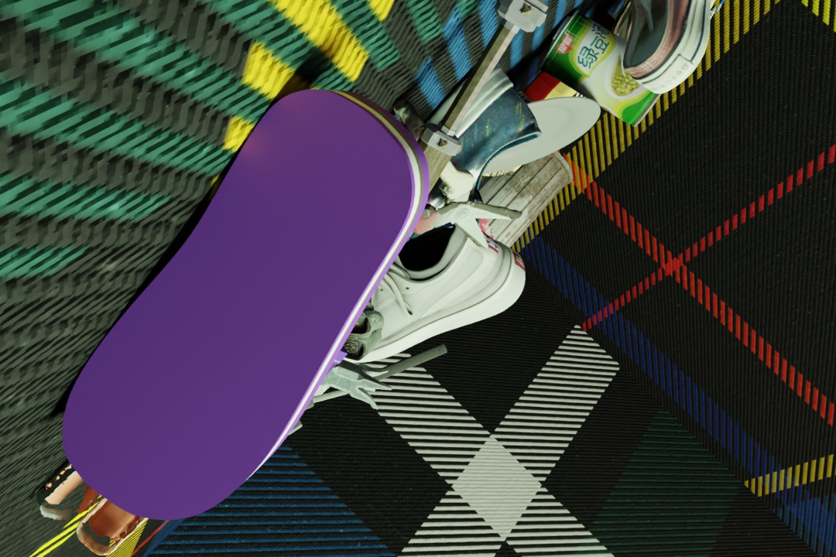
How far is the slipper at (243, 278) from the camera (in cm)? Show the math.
Edge pixels: (386, 112), (110, 502)
Physical size across the line of sight ≈ 26.0 cm
Size in the image = √((386 − 110)² + (502 − 112)²) = 478 px
Focal length ≈ 710 px
Depth = focal length × physical size / size in the image = 710 × 26.0 / 478 = 38.6 cm
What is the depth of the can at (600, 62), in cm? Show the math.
Edge pixels: (554, 36), (656, 100)
Physical size across the line of sight ≈ 12.4 cm
Size in the image = √((656 − 554)² + (100 − 36)²) = 120 px
Depth = focal length × physical size / size in the image = 710 × 12.4 / 120 = 73.4 cm
